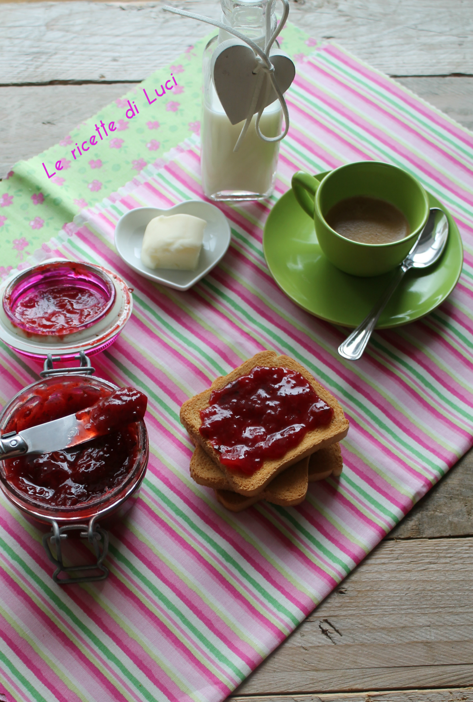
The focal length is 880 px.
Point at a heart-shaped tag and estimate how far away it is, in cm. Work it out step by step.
Pixel: (244, 79)
Edges: (211, 74), (292, 80)
Size in pixels = sqrt((292 - 211)**2 + (80 - 74)**2) = 81 px
Physical size ~ 5.3 cm
Depth = focal length * physical size / size in pixels = 880 * 5.3 / 81 = 57.6 cm
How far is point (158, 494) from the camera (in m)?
0.582
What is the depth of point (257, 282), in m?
0.653
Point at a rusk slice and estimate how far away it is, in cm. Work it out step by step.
Pixel: (291, 455)
Edges: (186, 428), (347, 423)
Size in pixels = sqrt((347 - 186)**2 + (428 - 423)**2) = 161 px
Physical size ~ 10.4 cm
Depth = focal length * physical size / size in pixels = 880 * 10.4 / 161 = 56.8 cm
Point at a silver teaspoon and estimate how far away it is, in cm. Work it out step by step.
Pixel: (411, 260)
Edges: (344, 357), (445, 215)
Size in pixels = sqrt((445 - 344)**2 + (357 - 215)**2) = 174 px
Physical size ~ 12.5 cm
Depth = focal length * physical size / size in pixels = 880 * 12.5 / 174 = 63.2 cm
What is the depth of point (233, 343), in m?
0.630
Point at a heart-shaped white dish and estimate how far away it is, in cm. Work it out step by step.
Pixel: (165, 276)
Edges: (115, 243), (230, 239)
Size in pixels = sqrt((230 - 115)**2 + (243 - 239)**2) = 115 px
Physical size ~ 8.5 cm
Depth = focal length * physical size / size in pixels = 880 * 8.5 / 115 = 65.0 cm
